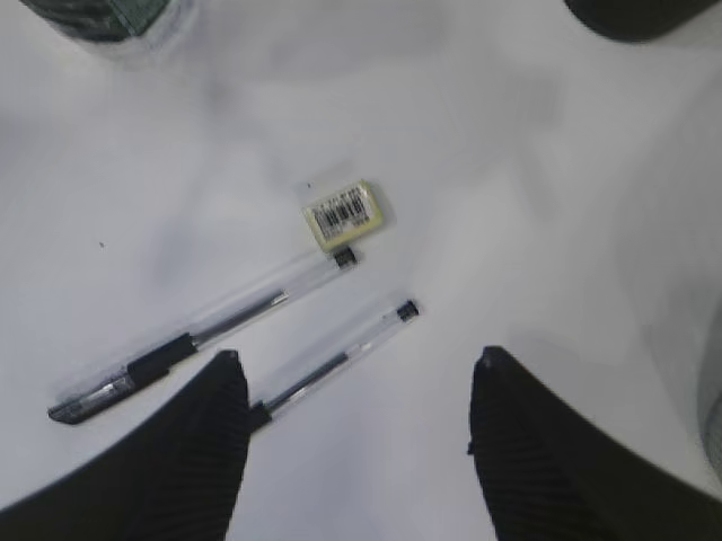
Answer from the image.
Q1. what is distance of the spot at (231,322) to the camera
Answer in cm. Leave out the unit.
A1. 25.5

Q2. what is distance of the spot at (606,367) to the camera
Answer in cm. Leave out the unit.
A2. 27.1

Q3. what is distance of the spot at (551,303) to the camera
Answer in cm. Leave out the unit.
A3. 26.9

Q4. what is distance of the spot at (156,490) to the camera
Answer in cm. Leave out the unit.
A4. 6.9

